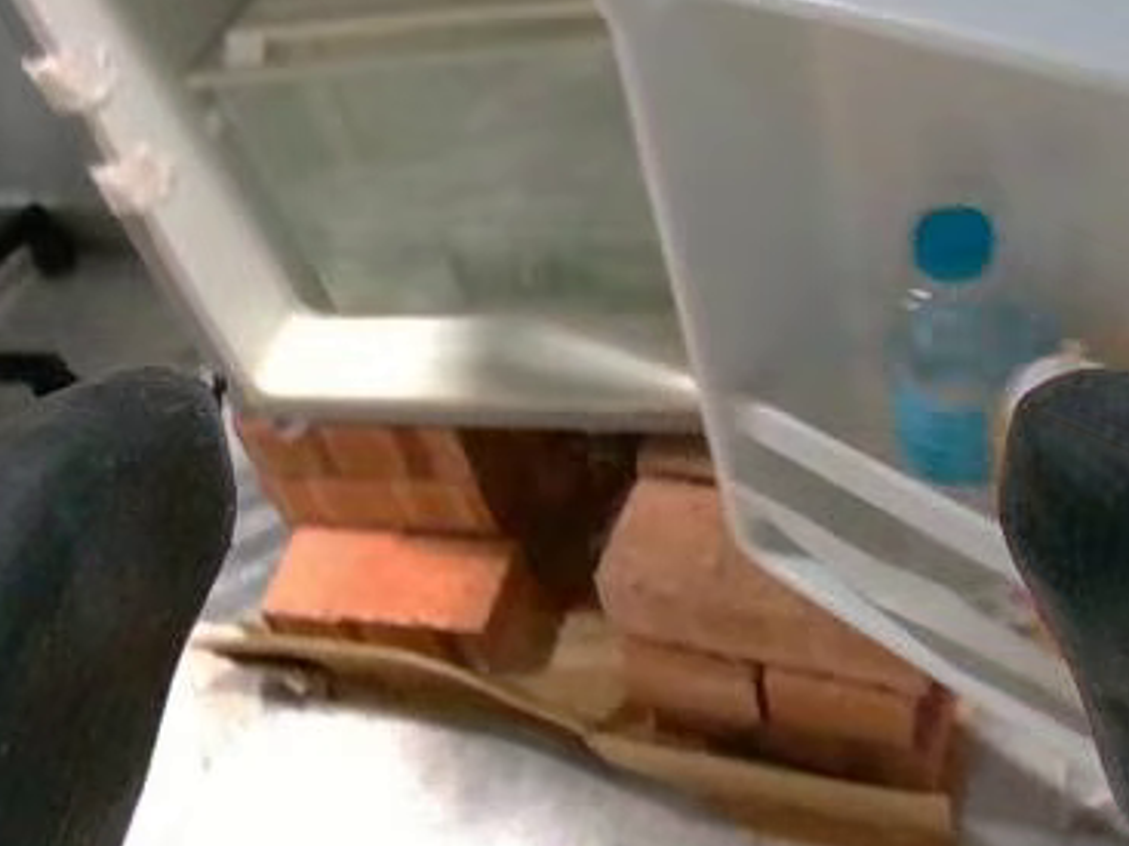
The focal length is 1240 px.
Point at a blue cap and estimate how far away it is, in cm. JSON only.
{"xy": [952, 238], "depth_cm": 49.8}
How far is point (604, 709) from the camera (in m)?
0.94
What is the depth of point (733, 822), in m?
0.87
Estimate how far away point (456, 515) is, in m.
1.01
